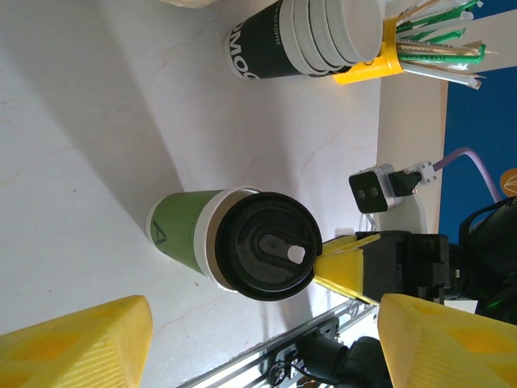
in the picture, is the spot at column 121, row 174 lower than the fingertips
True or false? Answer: False
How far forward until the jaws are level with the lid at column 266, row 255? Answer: 12.7cm
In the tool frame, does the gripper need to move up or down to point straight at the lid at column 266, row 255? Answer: Down
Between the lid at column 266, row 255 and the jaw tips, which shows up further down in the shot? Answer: The jaw tips
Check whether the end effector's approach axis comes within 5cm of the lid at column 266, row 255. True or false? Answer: False
